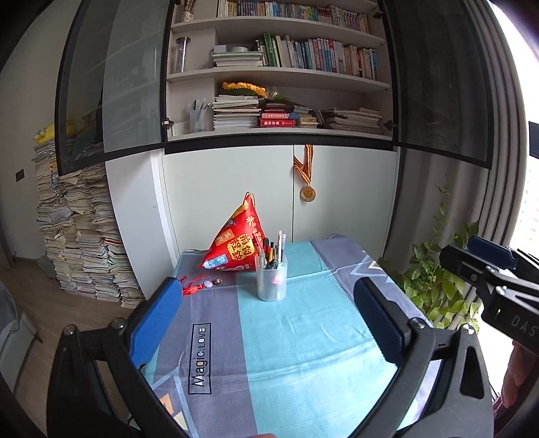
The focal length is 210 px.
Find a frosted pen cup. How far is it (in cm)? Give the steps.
Pixel: (270, 280)
Endpoints: (256, 278), (286, 277)
Size in the image = √((286 − 256)² + (278 − 277)²) = 30 px
Real size ≈ 6.4 cm
Distance from the camera = focal length × real size / size in the image = 210 × 6.4 / 30 = 44.8 cm
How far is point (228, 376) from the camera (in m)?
0.263
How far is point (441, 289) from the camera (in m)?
0.544
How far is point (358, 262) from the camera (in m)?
0.559
